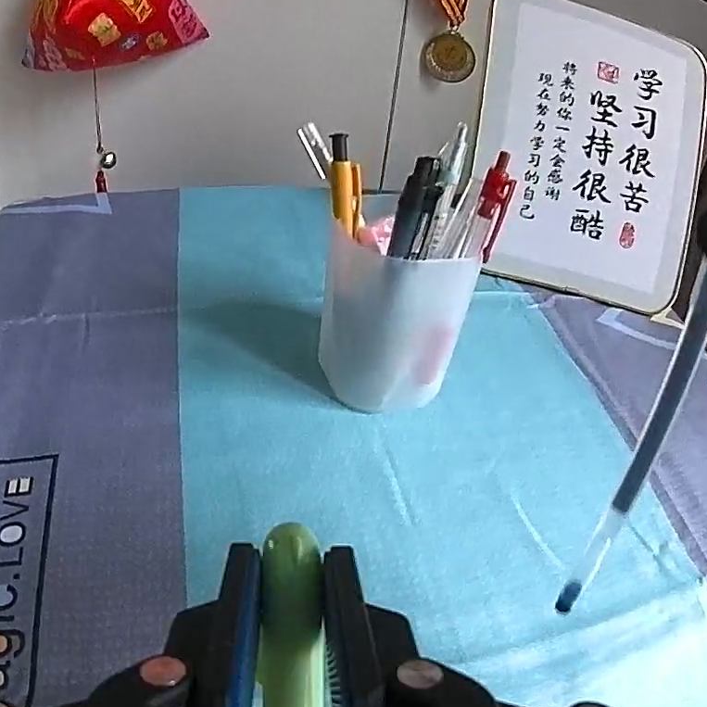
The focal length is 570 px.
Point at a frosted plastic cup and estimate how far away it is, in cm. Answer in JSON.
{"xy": [390, 314], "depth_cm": 25.4}
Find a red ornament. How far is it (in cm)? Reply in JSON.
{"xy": [107, 5], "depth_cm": 39.1}
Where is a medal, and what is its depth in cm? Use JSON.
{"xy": [447, 55], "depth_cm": 57.0}
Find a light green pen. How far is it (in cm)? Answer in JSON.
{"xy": [293, 649], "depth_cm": 11.2}
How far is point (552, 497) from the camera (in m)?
0.27
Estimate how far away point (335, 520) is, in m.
0.25
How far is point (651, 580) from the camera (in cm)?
23.5
